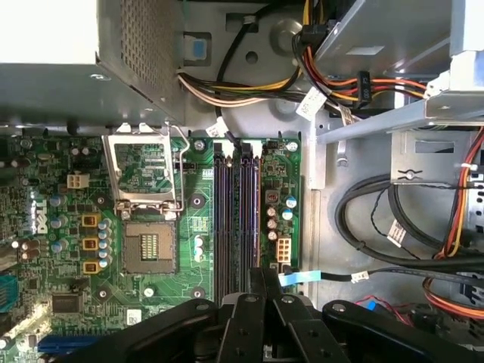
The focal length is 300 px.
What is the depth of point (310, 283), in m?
0.258
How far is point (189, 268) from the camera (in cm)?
23.9
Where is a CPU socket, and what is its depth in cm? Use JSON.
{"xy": [147, 245], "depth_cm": 23.6}
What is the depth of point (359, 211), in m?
0.255
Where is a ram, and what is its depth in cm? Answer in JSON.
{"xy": [255, 219], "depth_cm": 21.3}
